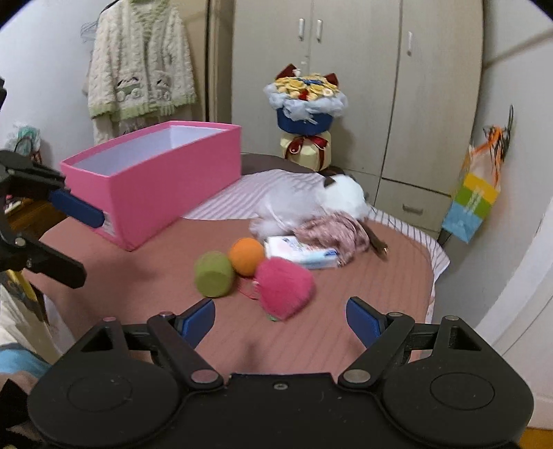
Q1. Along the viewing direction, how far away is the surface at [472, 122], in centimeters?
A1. around 70.6 centimeters

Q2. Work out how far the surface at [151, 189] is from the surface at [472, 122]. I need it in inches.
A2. around 42.5 inches

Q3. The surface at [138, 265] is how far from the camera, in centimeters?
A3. around 28.1 centimeters

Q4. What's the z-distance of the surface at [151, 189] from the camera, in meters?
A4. around 0.300 meters

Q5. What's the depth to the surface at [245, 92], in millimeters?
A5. around 975 millimeters

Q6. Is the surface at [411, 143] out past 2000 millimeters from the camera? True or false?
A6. false

